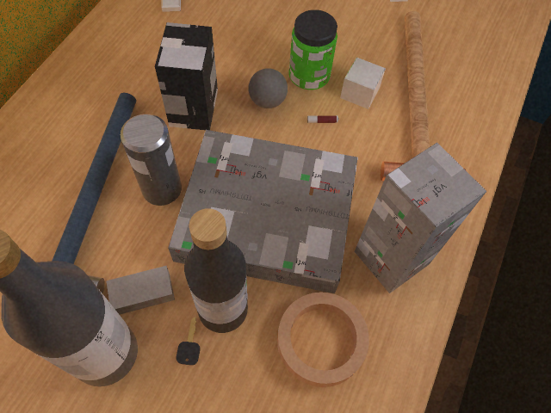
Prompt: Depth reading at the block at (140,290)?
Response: approximately 620 millimetres

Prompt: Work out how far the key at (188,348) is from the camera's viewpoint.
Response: approximately 610 millimetres

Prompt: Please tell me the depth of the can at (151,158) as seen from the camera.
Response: approximately 596 millimetres

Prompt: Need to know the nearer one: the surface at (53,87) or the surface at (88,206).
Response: the surface at (88,206)

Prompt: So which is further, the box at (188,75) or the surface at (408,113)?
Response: the surface at (408,113)

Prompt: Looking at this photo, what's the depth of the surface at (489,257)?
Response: approximately 1616 millimetres

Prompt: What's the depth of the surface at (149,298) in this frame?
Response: approximately 616 millimetres

